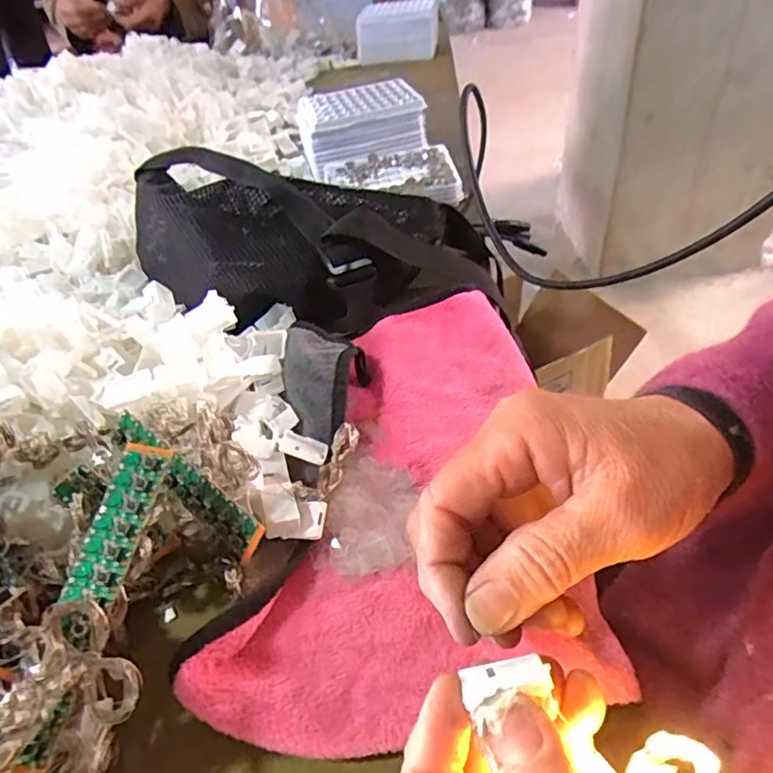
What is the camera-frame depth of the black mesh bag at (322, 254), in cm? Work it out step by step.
Edge pixels: (134, 220), (502, 302)
True size across the view ≈ 29.4 cm
Apparent size = √((502 − 134)² + (302 − 220)²) = 377 px
Focal length ≈ 580 px
Depth = focal length × true size / apparent size = 580 × 29.4 / 377 = 45.2 cm
